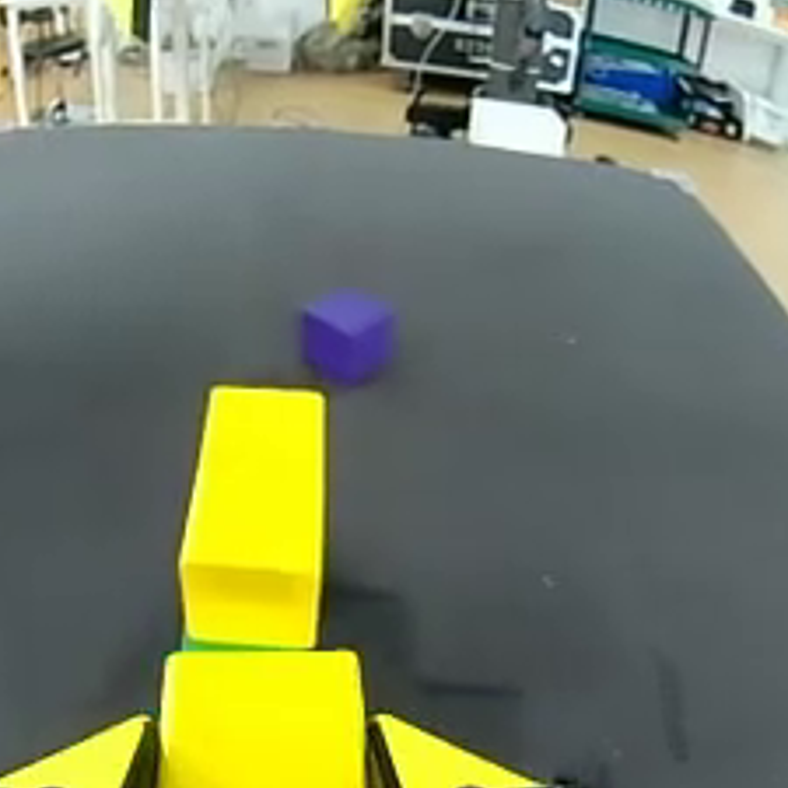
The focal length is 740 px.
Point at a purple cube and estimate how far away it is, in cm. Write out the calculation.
Location: (348, 327)
Edges: (302, 337), (394, 337)
Span in pixels = 394 − 302 = 92 px
Actual span ≈ 4.3 cm
Depth = focal length × actual span / span in pixels = 740 × 4.3 / 92 = 34.6 cm
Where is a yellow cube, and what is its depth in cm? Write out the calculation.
Location: (260, 464)
Edges: (190, 512), (323, 522)
Span in pixels = √((323 − 190)² + (522 − 512)²) = 133 px
Actual span ≈ 3.0 cm
Depth = focal length × actual span / span in pixels = 740 × 3.0 / 133 = 16.7 cm
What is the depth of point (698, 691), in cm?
22.3
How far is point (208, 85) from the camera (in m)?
2.848
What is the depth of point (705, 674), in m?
0.229
